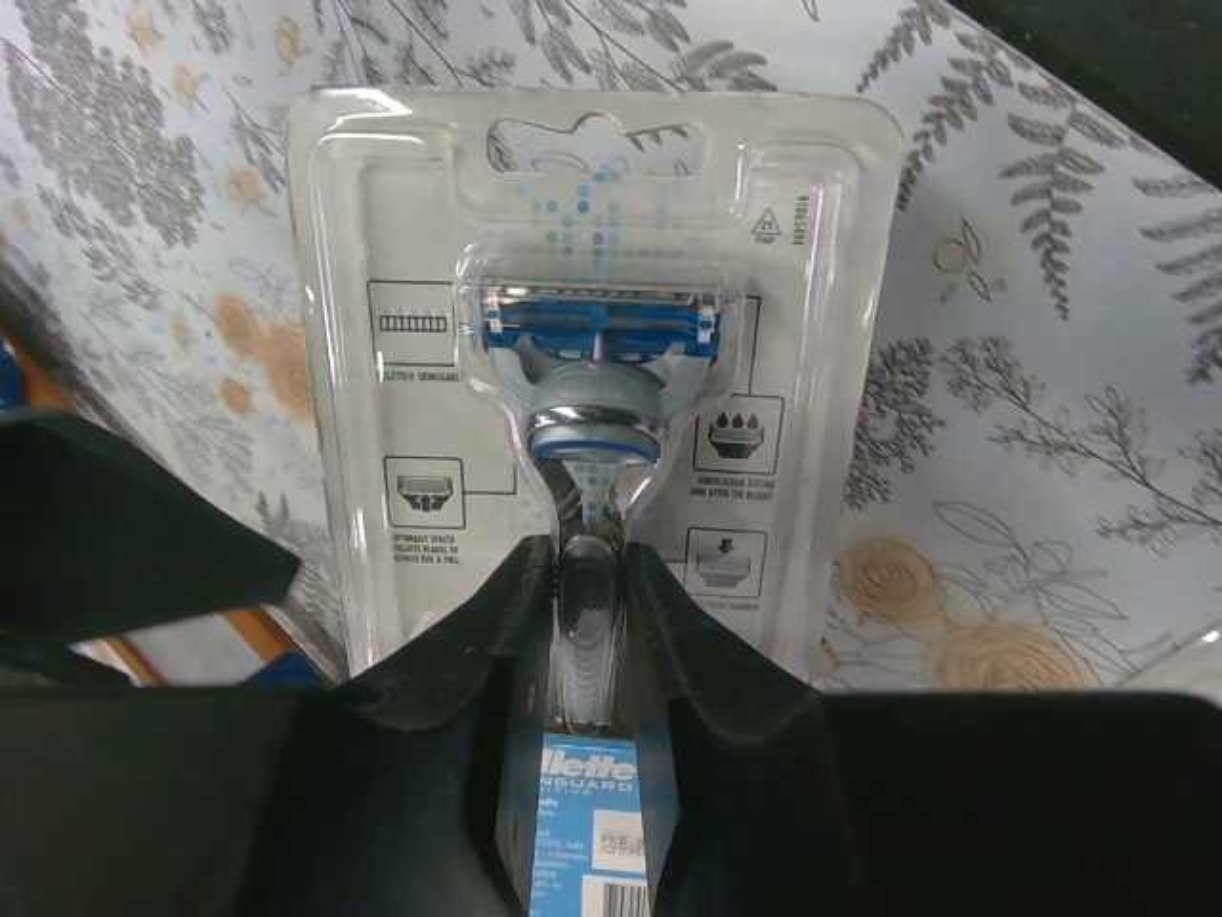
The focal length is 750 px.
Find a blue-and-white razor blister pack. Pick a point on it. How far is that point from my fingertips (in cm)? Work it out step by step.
Where the fingertips would meet: at (589, 556), depth: about 14.9 cm
Blue-and-white razor blister pack: at (613, 291), depth: about 12.8 cm
Ahead = object depth - fingertip depth = 12.8 - 14.9 = -2.1 cm
Right of the fingertips: about 0.4 cm
Down from the fingertips: about -4.8 cm
Straight-line distance = sqrt(ahead^2 + right^2 + down^2) = sqrt((-2.1)^2 + 0.4^2 + (-4.8)^2) = 5.3 cm
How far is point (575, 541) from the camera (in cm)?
13.5
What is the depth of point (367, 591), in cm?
15.8
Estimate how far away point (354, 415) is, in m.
0.14
